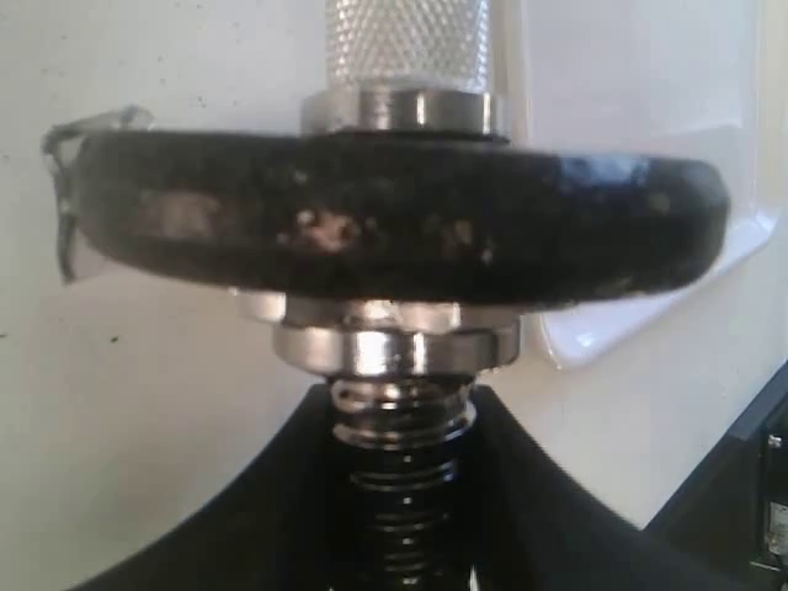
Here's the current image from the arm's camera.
Prompt: Which direction along each gripper axis, and how far, to get the fingertips on the plate at pixel (394, 227)?
Response: In the end effector's own frame, reaching the plate at pixel (394, 227) takes a move of 0.1 centimetres left, 5.6 centimetres up and 4.9 centimetres back.

Prompt: Find the gripper-frame vertical offset from the pointing axis to the chrome nut at pixel (394, 349).
Response: In the wrist view, the vertical jog that puts the tool tip in line with the chrome nut at pixel (394, 349) is 3.6 centimetres up.

